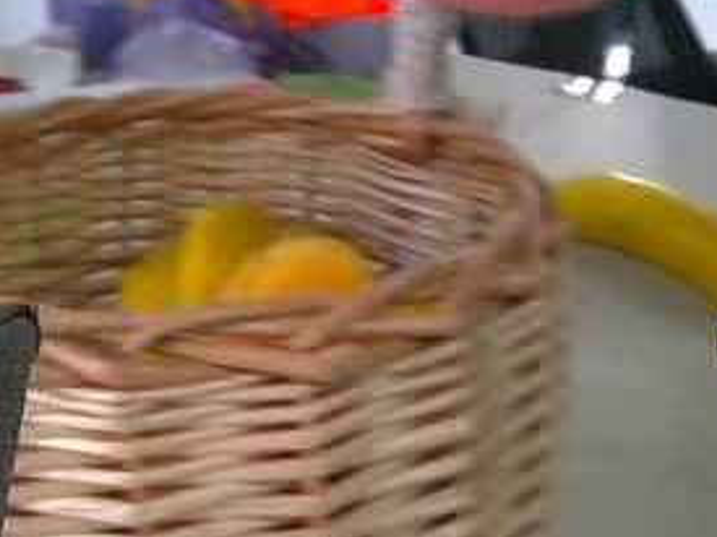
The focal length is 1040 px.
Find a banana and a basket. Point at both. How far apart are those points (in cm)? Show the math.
Banana: at (621, 212), depth ≈ 49.3 cm
Basket: at (280, 504), depth ≈ 20.7 cm
Gap across the image ≈ 17.6 cm
Depth gap = 49.3 - 20.7 = 28.6 cm
Straight-line distance = √(gap across the image² + depth gap²) = √(17.6² + 28.6²) = 33.6 cm
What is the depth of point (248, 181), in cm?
37.0
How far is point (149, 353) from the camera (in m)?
0.194
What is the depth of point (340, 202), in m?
0.361
